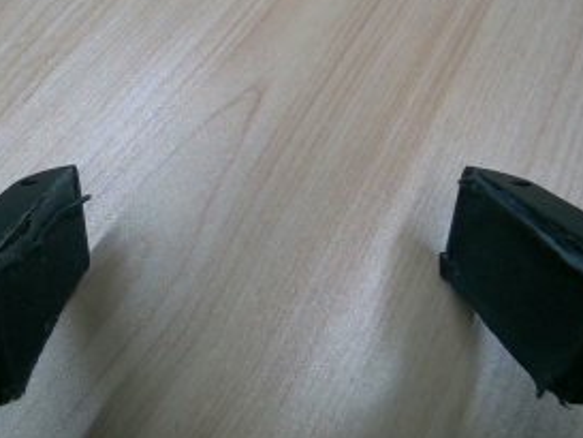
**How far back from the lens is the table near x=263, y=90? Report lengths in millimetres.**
119 millimetres

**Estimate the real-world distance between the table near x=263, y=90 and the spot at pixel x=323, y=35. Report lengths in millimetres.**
26 millimetres

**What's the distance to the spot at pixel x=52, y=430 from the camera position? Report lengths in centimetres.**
8.3 centimetres

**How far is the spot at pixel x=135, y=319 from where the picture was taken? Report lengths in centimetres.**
9.3 centimetres

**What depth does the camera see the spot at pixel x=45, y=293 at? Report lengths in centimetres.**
6.3 centimetres

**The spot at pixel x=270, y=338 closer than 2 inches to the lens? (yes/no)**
no

